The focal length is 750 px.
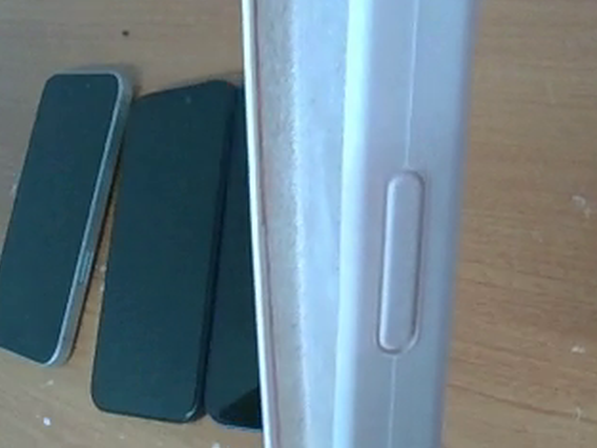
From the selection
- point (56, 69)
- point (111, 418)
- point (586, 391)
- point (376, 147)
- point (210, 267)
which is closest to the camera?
point (376, 147)

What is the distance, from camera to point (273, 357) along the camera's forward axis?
0.150m

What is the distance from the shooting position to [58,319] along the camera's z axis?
0.374 m

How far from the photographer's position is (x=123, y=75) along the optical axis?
0.385 m

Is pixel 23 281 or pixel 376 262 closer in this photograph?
pixel 376 262

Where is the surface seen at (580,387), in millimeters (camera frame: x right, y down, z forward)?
(85, 50, 215)

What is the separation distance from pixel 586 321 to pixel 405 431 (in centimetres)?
16.1

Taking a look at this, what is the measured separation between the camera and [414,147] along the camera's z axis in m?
0.070

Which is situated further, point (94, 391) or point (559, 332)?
point (94, 391)

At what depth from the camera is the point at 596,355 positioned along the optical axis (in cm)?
21.4

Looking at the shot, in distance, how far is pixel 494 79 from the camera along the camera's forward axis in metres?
0.259

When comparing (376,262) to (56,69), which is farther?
(56,69)

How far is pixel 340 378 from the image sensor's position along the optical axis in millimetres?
76

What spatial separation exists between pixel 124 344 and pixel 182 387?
0.141 feet

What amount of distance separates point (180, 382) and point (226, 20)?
0.545ft

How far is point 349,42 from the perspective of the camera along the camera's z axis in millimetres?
69

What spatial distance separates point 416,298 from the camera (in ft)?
0.242

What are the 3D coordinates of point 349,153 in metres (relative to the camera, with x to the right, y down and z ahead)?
(0.005, -0.007, 0.071)

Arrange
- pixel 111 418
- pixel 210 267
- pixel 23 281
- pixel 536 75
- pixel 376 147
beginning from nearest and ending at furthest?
pixel 376 147, pixel 536 75, pixel 210 267, pixel 111 418, pixel 23 281

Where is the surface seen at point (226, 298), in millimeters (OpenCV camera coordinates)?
(-28, 30, 308)

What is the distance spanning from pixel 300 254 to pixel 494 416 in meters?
0.123

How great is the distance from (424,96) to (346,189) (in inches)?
0.45

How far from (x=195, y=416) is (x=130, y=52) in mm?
193
